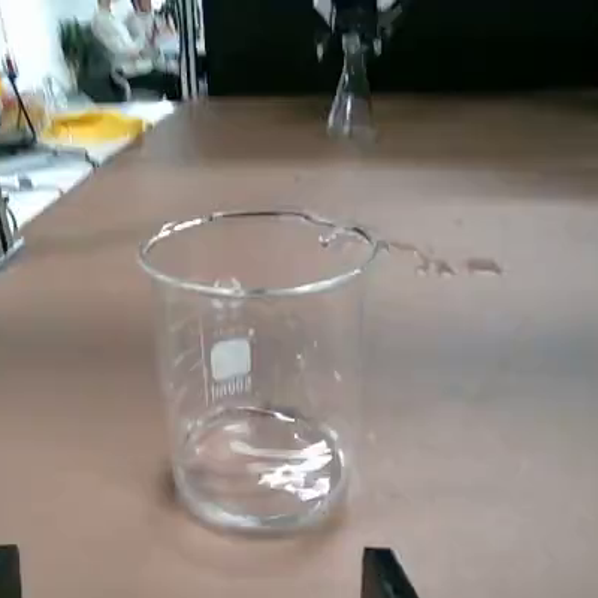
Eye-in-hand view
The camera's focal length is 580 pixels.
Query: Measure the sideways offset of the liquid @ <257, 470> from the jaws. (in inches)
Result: 0.9 in right
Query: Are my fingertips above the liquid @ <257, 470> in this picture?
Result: no
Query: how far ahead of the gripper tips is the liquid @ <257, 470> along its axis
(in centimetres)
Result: about 13.0 cm
